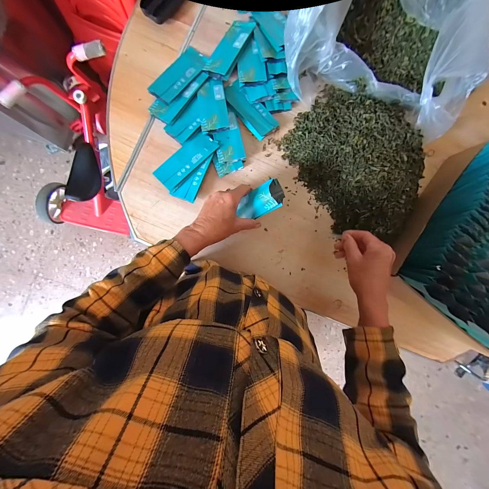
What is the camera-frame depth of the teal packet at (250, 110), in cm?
45.3
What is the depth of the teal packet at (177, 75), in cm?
44.1
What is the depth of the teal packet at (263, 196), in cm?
39.4
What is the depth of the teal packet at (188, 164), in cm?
44.1
